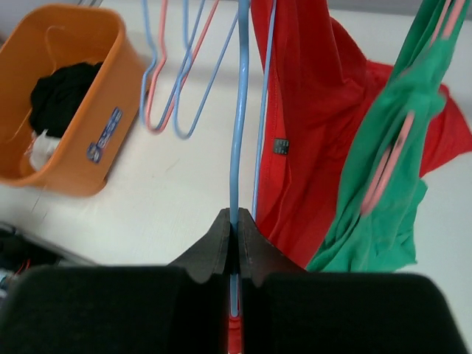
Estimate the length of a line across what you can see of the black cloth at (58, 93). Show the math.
Real size: about 16.7 cm
Opposite edges: (36, 134), (74, 65)
Size in pixels = sqrt((74 - 36)^2 + (134 - 65)^2) = 79 px
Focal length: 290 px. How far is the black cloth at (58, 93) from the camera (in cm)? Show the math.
Depth = focal length * real size / size in pixels = 290 * 16.7 / 79 = 61.3 cm
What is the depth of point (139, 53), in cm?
74.3
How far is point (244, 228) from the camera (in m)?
0.11
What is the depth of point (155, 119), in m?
0.66
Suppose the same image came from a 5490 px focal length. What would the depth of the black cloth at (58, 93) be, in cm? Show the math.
Depth = focal length * real size / size in pixels = 5490 * 16.7 / 79 = 1160.5 cm
